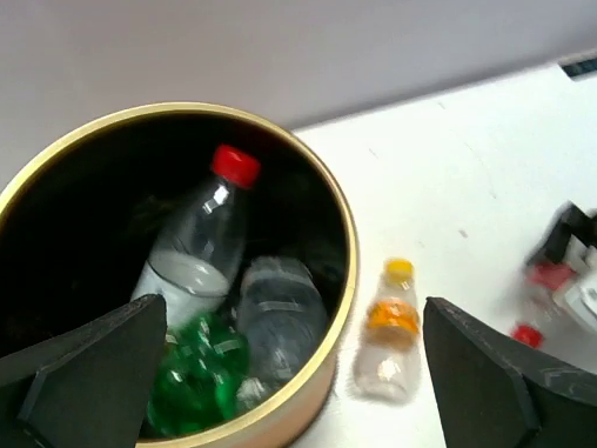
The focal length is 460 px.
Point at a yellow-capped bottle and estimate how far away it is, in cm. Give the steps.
Pixel: (386, 368)
Endpoints: (385, 398), (389, 260)
Span in pixels = √((389 - 385)² + (398 - 260)²) = 138 px
Actual span ≈ 14.9 cm
Distance = focal length · actual span / span in pixels = 460 · 14.9 / 138 = 49.7 cm
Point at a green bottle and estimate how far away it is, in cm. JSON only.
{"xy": [203, 368], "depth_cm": 27.1}
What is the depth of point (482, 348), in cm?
9.8
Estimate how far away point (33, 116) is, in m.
0.484
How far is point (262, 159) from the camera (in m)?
0.330
